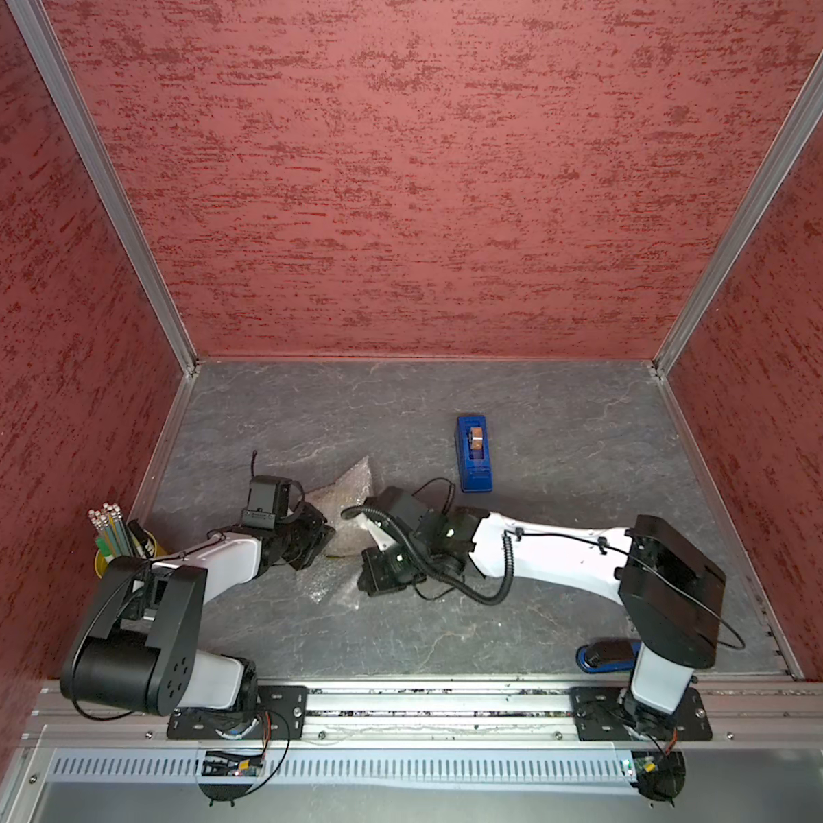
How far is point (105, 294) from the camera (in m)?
0.936
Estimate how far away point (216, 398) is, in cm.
116.5
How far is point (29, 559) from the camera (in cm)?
74.3
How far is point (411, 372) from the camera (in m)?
1.221
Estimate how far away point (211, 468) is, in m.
1.037
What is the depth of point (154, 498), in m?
1.006
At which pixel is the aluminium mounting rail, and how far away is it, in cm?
(338, 714), 76.7 cm
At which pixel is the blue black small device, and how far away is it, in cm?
(604, 654), 76.7 cm
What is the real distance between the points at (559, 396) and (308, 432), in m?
0.587
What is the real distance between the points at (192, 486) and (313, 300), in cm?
47.8
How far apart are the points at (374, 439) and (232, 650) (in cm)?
48.0
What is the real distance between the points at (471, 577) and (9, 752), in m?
0.719
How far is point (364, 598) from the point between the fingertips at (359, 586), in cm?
7.9
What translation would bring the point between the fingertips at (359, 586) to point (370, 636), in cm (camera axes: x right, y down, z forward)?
1.5, 9.4, 2.5
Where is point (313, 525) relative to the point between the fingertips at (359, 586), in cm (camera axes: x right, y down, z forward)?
-8.2, -9.1, 3.2
